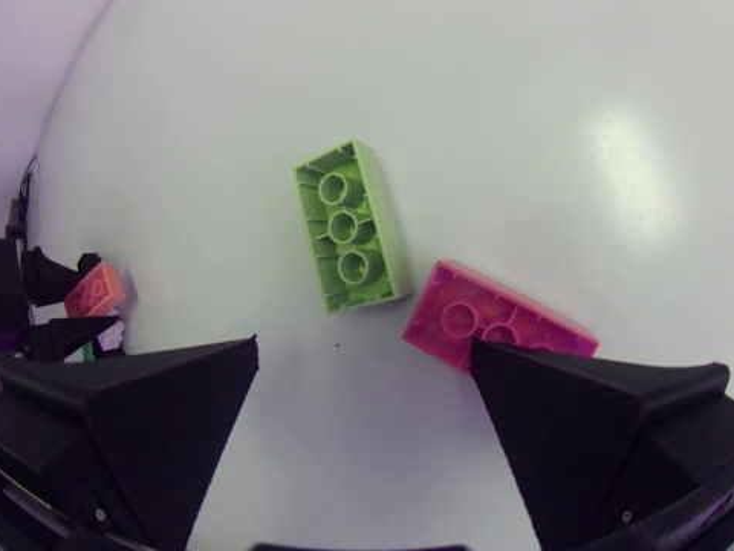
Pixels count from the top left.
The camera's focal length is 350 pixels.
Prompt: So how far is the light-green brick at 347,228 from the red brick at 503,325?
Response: 71 millimetres

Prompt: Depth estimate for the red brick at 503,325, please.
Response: 109 millimetres

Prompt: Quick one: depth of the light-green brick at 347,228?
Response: 139 millimetres

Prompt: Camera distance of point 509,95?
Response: 118 millimetres

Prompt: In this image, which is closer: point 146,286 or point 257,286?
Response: point 257,286

